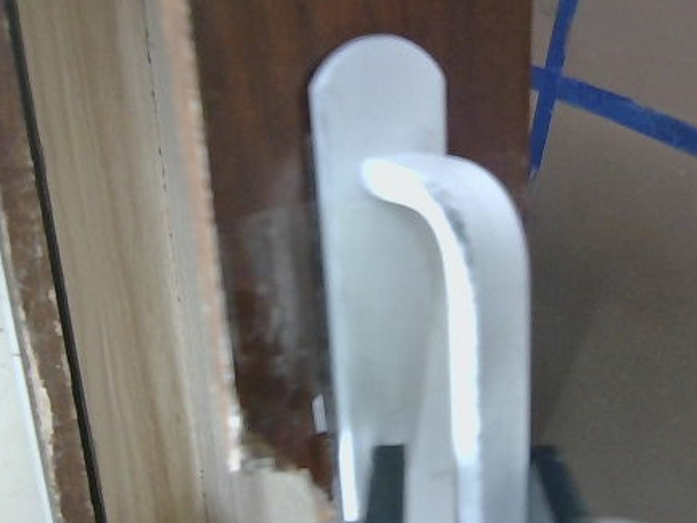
Operator: Given point (x=694, y=103) and point (x=332, y=172), return the one closer to the camera.
Robot: Should be point (x=332, y=172).
Operator: Q: distance between point (x=583, y=242) and point (x=348, y=41)?
Robot: Looks like 8 inches.
Operator: What's nearer the camera in this picture, point (x=380, y=73) or point (x=583, y=242)?
Robot: Point (x=380, y=73).
Operator: Would point (x=348, y=41) be more than 2 inches from the camera in this shot? Write 1 for yes and 0 for no.
Robot: 1
Operator: Depth of point (x=509, y=134) from the viewer?
Robot: It's 6 inches away.
Operator: Can you tell how far point (x=364, y=428) is from the camera?
Robot: Maybe 6 inches.
